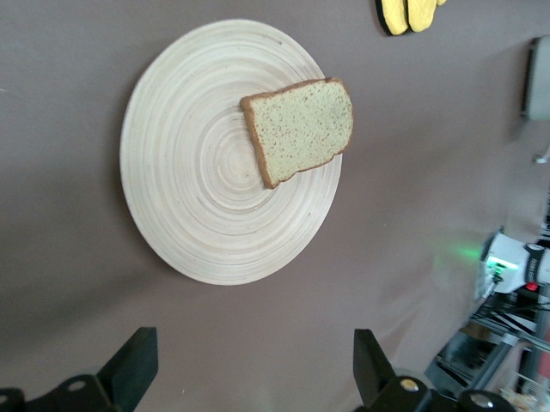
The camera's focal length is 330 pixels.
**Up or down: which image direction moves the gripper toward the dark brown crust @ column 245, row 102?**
up

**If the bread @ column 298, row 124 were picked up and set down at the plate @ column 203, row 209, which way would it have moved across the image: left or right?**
left

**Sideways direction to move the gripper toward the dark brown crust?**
left

